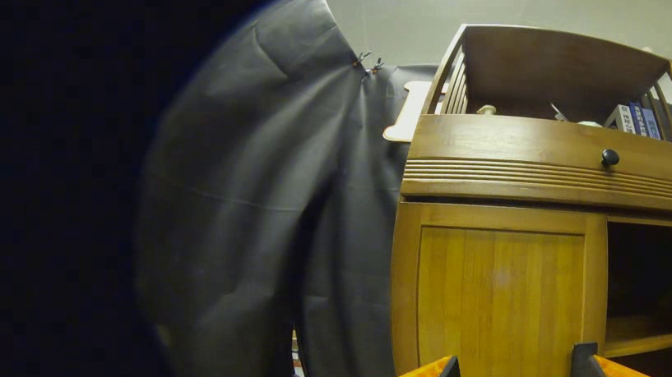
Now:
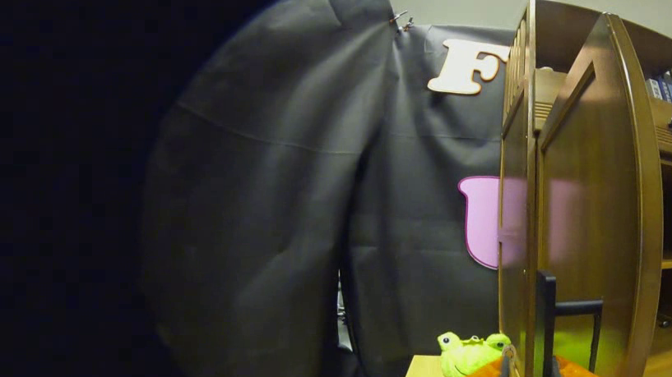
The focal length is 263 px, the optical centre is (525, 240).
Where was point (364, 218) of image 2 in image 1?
[315, 269]
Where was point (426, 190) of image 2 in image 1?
[378, 243]
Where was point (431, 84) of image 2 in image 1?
[386, 132]
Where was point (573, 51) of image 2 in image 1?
[531, 84]
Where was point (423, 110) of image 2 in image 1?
[380, 161]
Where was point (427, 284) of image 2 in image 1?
[376, 336]
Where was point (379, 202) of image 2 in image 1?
[332, 253]
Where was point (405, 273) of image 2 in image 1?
[356, 322]
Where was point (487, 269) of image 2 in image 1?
hidden
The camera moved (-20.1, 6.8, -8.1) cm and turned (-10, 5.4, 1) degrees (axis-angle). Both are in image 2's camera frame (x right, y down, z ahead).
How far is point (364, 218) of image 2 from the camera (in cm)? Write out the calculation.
In image 1: (315, 269)
Lens distortion: too large to triangulate
Depth ≈ 56.5 cm
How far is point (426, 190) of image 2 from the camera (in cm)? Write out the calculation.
In image 1: (378, 243)
Lens distortion: too large to triangulate
Depth ≈ 68.9 cm
